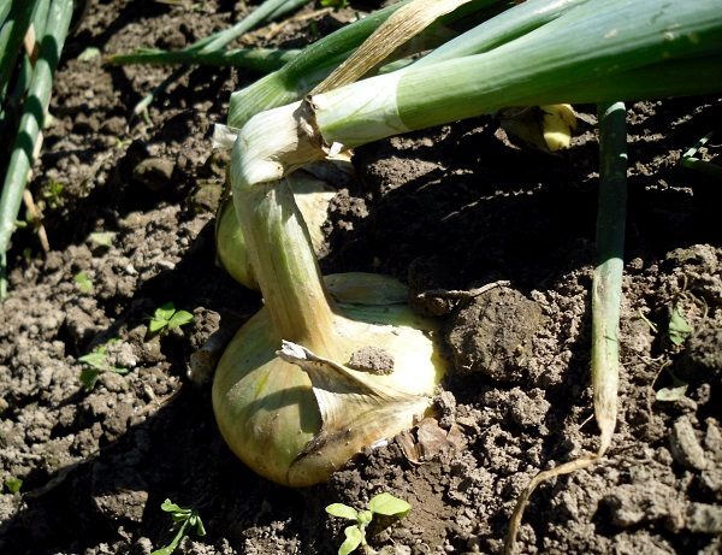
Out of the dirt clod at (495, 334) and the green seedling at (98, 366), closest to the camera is the dirt clod.
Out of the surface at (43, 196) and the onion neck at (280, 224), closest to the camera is the onion neck at (280, 224).
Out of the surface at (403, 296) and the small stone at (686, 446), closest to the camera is the small stone at (686, 446).
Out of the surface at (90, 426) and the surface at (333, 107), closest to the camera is the surface at (333, 107).
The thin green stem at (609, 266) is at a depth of 51.0 centimetres.
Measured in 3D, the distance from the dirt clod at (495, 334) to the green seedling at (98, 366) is 19.9 centimetres.
